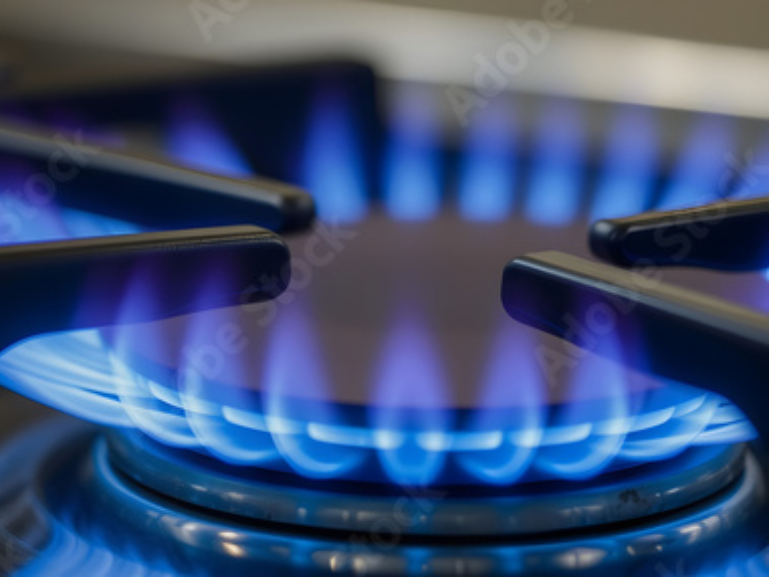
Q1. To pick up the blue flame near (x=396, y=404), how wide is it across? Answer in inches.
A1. 0.3 in

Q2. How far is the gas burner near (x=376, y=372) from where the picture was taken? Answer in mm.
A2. It's about 219 mm away.

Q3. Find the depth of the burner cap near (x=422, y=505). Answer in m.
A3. Estimated at 0.211 m.

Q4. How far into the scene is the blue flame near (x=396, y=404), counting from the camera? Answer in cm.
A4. I'd say 21.0 cm.

